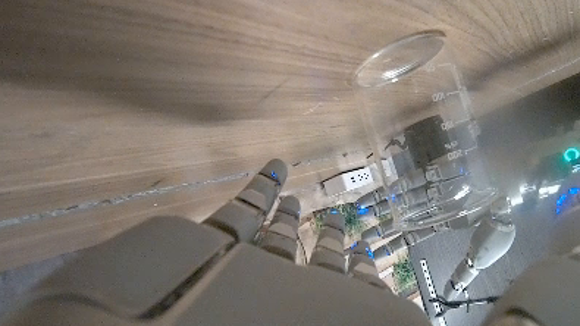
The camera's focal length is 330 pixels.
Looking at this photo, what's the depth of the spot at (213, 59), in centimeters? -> 14.3 cm
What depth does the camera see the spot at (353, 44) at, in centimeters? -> 16.5 cm
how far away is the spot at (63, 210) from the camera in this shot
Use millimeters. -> 289 mm
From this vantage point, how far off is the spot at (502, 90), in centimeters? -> 46.6 cm
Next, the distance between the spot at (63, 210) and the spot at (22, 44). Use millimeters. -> 215 mm
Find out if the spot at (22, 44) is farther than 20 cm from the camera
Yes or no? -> No
